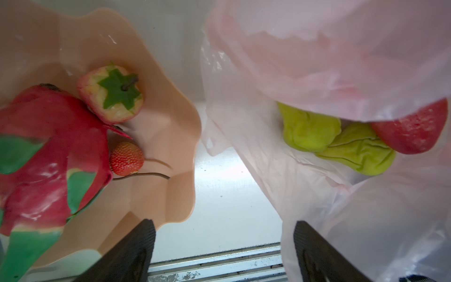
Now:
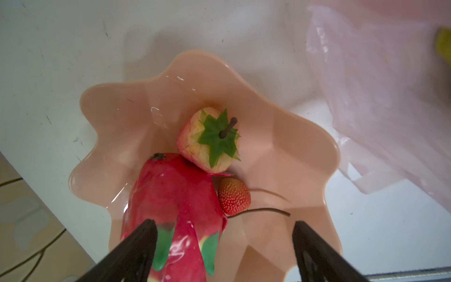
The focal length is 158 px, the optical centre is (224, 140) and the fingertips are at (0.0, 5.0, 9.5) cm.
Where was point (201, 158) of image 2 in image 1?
[97, 100]
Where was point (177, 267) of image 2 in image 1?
[32, 190]
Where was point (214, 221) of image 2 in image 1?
[93, 161]
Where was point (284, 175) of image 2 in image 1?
[173, 147]
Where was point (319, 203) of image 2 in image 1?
[189, 169]
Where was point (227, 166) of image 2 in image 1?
[122, 117]
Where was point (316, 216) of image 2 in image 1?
[186, 179]
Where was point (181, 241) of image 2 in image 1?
[47, 164]
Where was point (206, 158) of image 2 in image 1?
[102, 100]
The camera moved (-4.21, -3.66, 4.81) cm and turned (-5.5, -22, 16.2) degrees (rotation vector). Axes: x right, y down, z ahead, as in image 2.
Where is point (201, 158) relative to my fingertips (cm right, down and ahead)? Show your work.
Same point in image 1: (97, 100)
Lens distortion: small, but non-square pixels can throw off triangulation
Depth by eye ≈ 12.1 cm
Right of the camera = (x - centre x) × depth / focal length = (201 - 224) × 12.1 / 158 = -1.8 cm
Down from the camera = (y - centre y) × depth / focal length = (158 - 140) × 12.1 / 158 = 1.4 cm
From the fingertips = (right, down, depth) - fingertips = (-1.8, 1.4, 12.1) - (0.0, 5.0, 9.5) = (-1.8, -3.6, 2.6) cm
Between the fingers? no
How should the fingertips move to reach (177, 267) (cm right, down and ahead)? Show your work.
Same point in image 1: (32, 190)
Lens distortion: small
Corrected for the turn = (32, 190) rotated by (5.5, 22, -16.2) degrees = (153, 193)
Disparity in y = 193 - 267 = -74 px
Pixels from centre = 193 - 140 = 53 px
Depth = (focal length × move down - pixels from centre × move ahead) / disparity = (158 × (-3.66) - 53 × 4.81) / (-74) = (-578.28 - 254.93) / (-74) = -833.21 / (-74) = 11.3 cm
Right of the camera ≈ -3.4 cm
Down from the camera ≈ 8.6 cm
From the fingertips = (right, down, depth) - fingertips = (-3.4, 8.6, 11.3) - (0.0, 5.0, 9.5) = (-3.4, 3.6, 1.8) cm
Between the fingers? no
